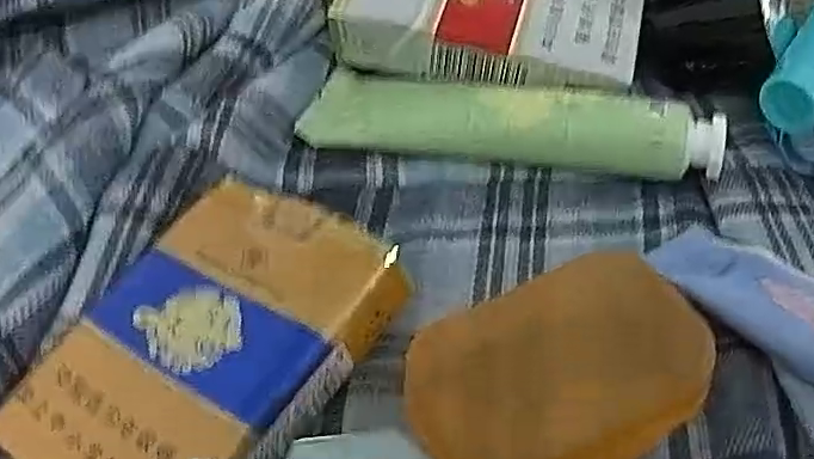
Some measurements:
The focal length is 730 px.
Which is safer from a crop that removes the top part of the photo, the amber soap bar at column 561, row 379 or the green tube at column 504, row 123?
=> The amber soap bar.
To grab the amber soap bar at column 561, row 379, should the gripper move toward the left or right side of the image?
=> Right.
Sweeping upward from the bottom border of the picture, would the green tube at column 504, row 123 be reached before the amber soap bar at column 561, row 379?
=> No.
